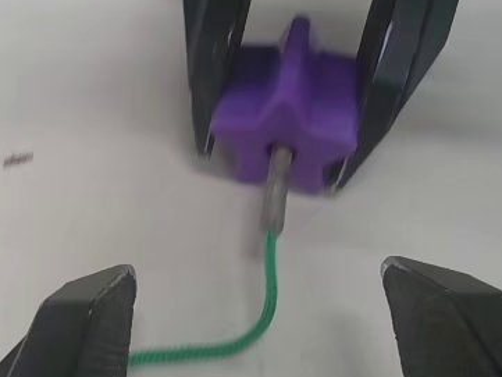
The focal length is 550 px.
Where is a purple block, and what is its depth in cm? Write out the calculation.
Location: (292, 98)
Endpoints: (225, 91), (357, 112)
Size in pixels = sqrt((357 - 225)^2 + (112 - 91)^2) = 134 px
Real size: about 3.0 cm
Depth = focal length * real size / size in pixels = 550 * 3.0 / 134 = 12.3 cm
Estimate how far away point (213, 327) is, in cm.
11.8
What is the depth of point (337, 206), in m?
0.138
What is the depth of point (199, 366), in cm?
11.3
